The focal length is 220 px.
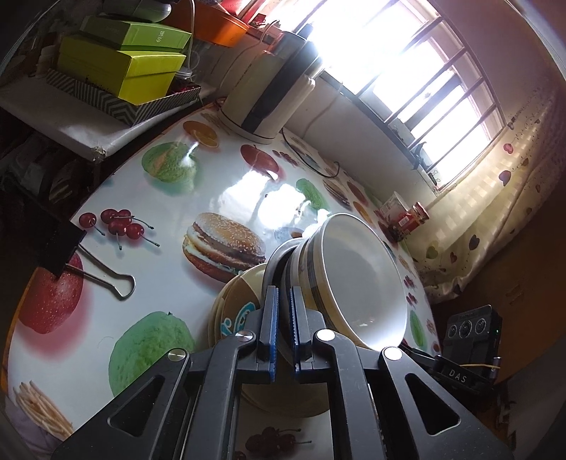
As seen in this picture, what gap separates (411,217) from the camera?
1.855 ft

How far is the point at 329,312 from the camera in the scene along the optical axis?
0.111m

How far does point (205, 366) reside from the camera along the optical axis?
0.216ft

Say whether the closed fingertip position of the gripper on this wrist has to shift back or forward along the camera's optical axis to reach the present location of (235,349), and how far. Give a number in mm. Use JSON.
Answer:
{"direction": "back", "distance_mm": 59}

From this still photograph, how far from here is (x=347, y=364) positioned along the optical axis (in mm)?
63

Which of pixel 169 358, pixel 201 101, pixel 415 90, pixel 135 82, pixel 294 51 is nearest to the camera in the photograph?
pixel 169 358

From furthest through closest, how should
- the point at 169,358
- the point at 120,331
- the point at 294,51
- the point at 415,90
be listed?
1. the point at 415,90
2. the point at 294,51
3. the point at 120,331
4. the point at 169,358

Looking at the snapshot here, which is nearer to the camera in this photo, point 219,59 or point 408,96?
point 219,59

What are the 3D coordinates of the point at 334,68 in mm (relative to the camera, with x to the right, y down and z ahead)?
(162, -516, 502)

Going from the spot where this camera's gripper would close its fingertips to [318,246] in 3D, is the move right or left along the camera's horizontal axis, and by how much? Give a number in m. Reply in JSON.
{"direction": "right", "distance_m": 0.022}

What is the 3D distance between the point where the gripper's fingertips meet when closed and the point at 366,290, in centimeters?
8.4

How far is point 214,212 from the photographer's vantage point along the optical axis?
24.4 centimetres

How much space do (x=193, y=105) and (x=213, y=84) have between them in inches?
6.80

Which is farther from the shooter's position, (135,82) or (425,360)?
(135,82)

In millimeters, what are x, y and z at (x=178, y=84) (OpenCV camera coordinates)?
(-213, -317, 332)

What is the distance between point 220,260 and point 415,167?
799 millimetres

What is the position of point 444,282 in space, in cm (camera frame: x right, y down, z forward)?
(69.5, 19.3, 72.1)

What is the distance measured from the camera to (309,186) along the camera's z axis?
17.37 inches

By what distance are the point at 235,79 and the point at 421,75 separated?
2.052 ft

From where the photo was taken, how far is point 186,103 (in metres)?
0.371

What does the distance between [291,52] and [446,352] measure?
1.717 feet

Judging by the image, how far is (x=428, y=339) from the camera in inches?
15.68

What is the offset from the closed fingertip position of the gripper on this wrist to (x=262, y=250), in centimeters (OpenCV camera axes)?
(-2.2, -1.9, 12.5)

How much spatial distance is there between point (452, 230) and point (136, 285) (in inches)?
35.55

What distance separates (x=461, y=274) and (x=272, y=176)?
86.4 cm

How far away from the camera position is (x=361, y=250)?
0.599 ft

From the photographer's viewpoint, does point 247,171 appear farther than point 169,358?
Yes
